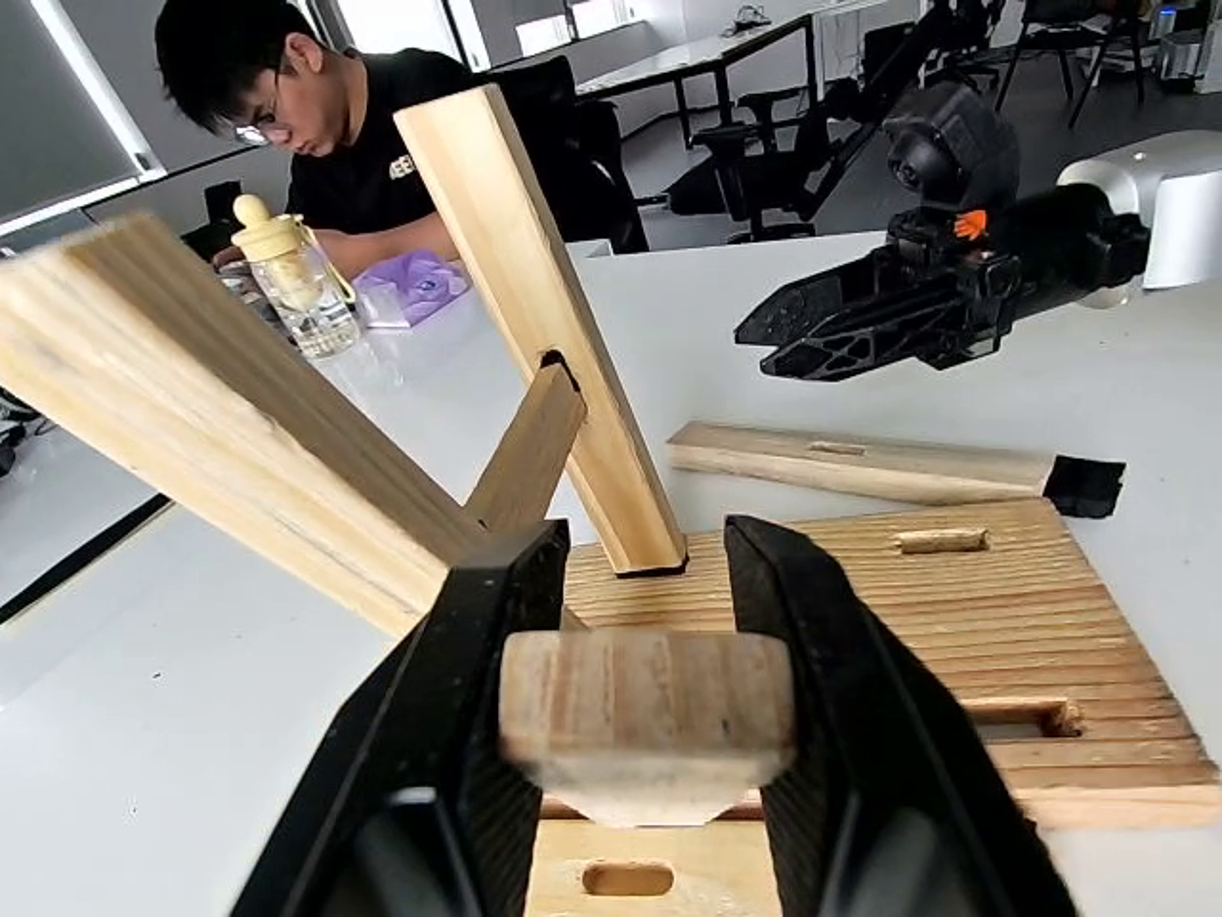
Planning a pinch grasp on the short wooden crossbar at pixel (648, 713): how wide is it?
Around 3.1 cm.
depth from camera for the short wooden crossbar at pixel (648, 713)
Around 6.1 cm.
